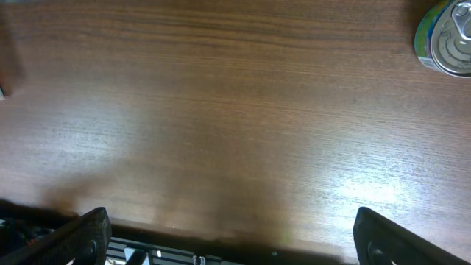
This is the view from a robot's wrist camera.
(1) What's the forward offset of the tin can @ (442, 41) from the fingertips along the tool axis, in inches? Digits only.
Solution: 6.2
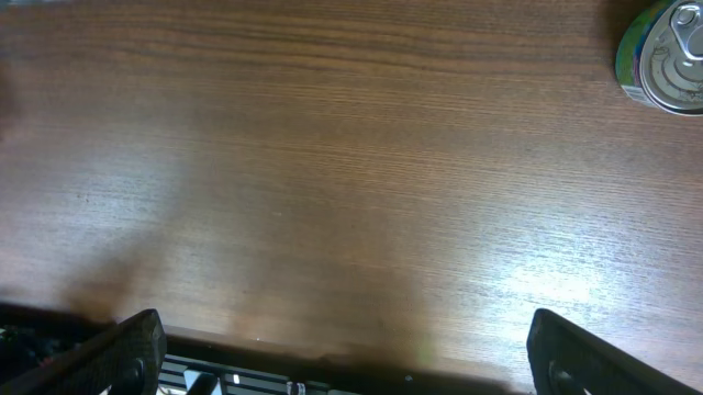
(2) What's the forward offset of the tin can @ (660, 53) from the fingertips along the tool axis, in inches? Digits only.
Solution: 6.2
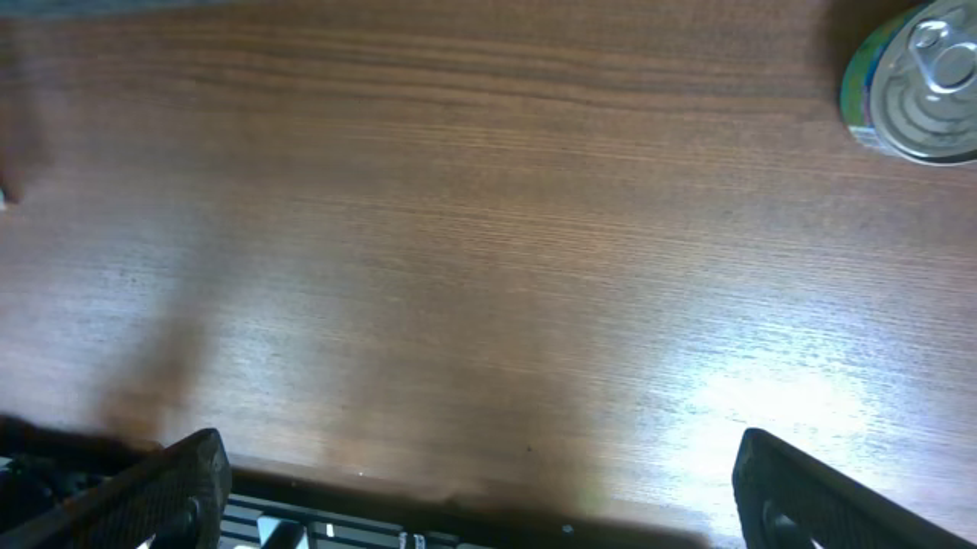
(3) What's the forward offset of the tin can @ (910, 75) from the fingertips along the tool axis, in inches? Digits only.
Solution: 6.7
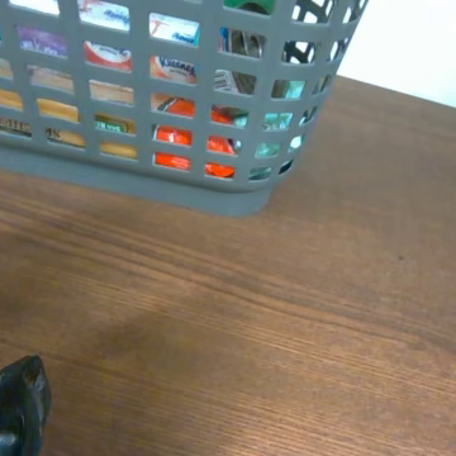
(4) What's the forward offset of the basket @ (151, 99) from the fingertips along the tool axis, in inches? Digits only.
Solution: 7.5
